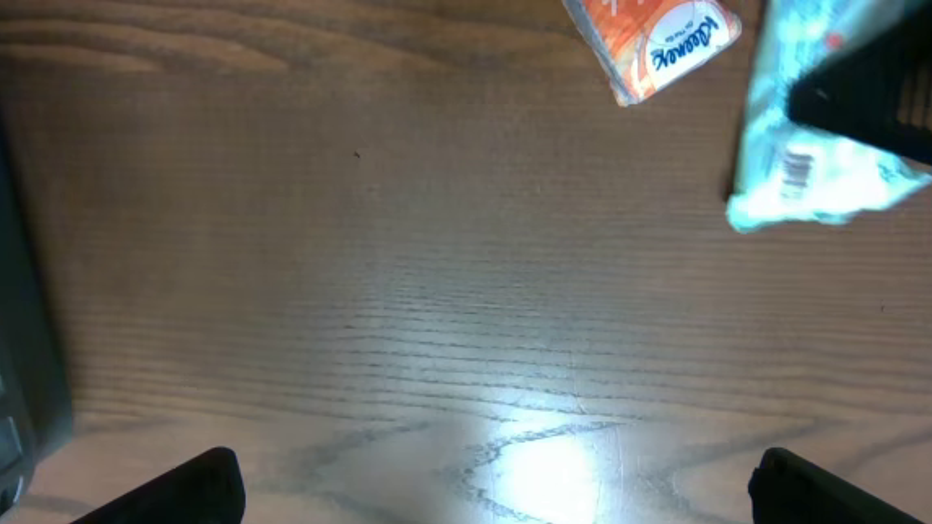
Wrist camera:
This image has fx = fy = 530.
Left or right: which way must the jaws travel to line up with the snack bag seen at (653, 38)?
Right
Sideways, where's the barcode seen at (797, 161) compared to the fingertips? Round it.
Right 0.14 meters
Work out whether, in its camera frame, the gripper shifts up or down to point straight at the barcode seen at (797, 161).
Up
